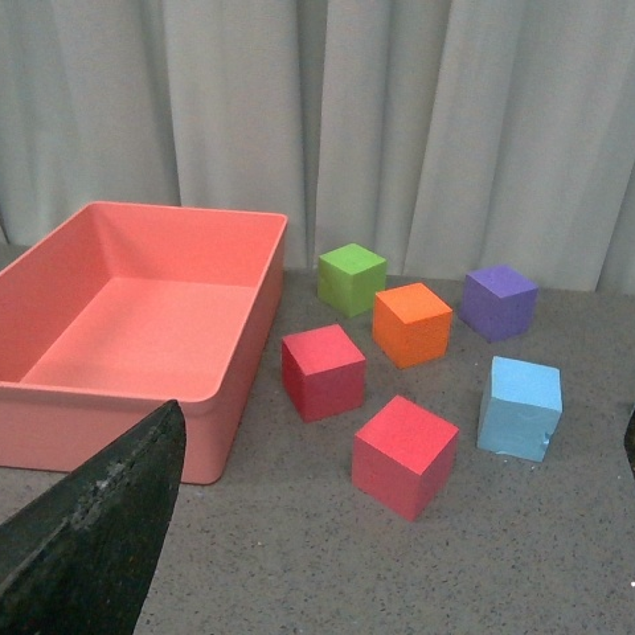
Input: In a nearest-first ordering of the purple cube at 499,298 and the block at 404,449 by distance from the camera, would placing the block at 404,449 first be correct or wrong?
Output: correct
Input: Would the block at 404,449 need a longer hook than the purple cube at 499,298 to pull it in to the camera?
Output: no
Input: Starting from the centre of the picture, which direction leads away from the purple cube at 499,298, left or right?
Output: left
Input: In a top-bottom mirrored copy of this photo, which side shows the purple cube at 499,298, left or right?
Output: right
